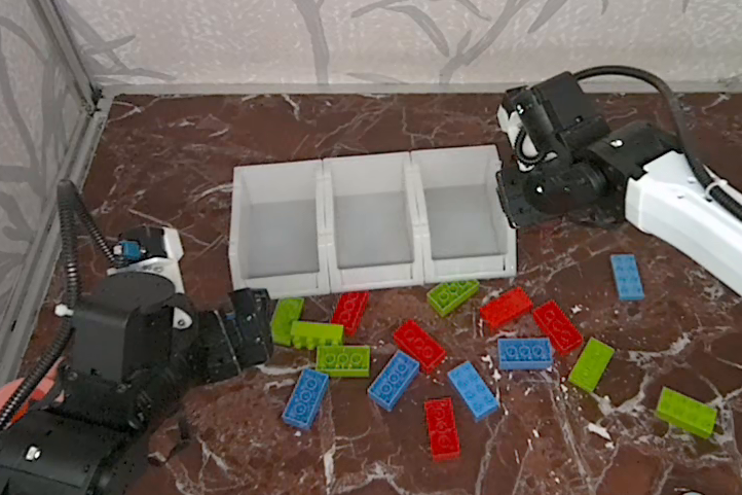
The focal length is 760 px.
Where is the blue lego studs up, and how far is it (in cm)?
(476, 395), 89.3 cm
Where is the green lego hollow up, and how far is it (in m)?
(332, 362), 0.919 m
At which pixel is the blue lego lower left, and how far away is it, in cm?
(305, 402), 88.3 cm
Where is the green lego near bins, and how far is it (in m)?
(450, 296), 0.973 m
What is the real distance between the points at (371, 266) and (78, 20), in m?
0.602
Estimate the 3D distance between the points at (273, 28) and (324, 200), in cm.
33.4
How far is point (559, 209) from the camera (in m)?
0.762
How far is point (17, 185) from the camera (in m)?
1.083
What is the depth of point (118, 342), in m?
0.510
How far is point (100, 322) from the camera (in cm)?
51.2
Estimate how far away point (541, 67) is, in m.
1.254
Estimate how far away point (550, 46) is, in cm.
121.8
